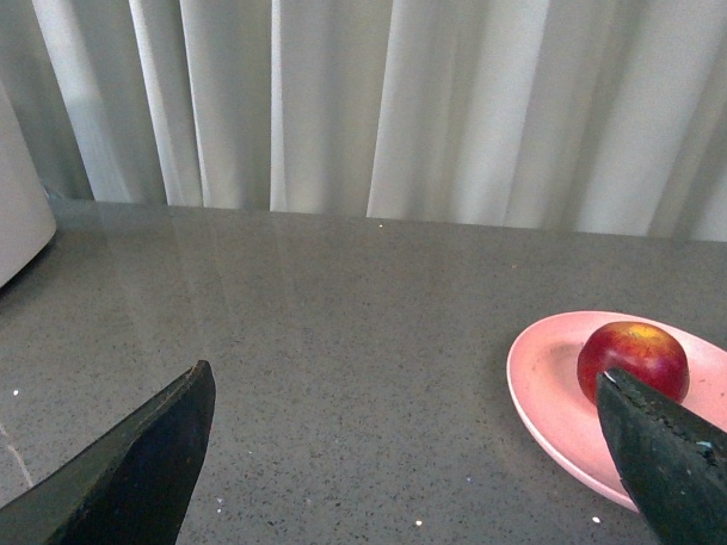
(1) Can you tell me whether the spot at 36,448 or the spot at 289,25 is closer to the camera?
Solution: The spot at 36,448
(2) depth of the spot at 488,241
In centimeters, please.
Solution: 69.4 cm
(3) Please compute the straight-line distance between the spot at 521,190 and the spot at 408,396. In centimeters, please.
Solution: 40.5 cm
